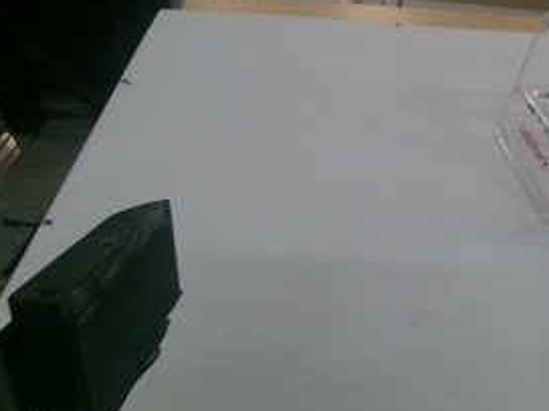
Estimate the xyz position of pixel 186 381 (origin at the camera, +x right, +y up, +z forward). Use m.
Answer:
(-0.028, -0.058, 0.146)

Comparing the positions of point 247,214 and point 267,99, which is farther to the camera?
point 267,99

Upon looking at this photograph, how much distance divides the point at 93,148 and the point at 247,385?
0.498 feet

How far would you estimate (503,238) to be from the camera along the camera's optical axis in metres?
0.19

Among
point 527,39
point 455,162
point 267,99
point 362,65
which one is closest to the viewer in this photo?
point 455,162

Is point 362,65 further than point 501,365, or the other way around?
point 362,65

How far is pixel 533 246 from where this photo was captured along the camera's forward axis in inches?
7.52

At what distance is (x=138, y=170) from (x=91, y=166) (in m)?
0.02

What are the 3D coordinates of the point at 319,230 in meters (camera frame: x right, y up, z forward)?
(0.021, -0.011, 0.197)

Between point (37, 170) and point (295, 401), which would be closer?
point (295, 401)

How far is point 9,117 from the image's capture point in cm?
109.7

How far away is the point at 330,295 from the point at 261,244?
0.124 ft

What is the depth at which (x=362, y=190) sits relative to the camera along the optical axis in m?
0.22

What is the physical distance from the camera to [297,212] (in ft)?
0.67

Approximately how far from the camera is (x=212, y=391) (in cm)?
14.4

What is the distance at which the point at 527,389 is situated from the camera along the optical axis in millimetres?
143

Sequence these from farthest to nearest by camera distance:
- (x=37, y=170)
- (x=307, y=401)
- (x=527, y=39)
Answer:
(x=37, y=170)
(x=527, y=39)
(x=307, y=401)

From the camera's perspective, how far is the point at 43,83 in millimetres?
1115

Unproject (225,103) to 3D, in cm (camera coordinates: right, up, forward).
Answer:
(-2.9, 6.2, 27.1)

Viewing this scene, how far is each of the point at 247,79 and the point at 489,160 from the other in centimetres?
16.1

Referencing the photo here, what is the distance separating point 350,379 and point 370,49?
0.27 m

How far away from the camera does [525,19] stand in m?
0.45

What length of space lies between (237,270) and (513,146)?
179 millimetres
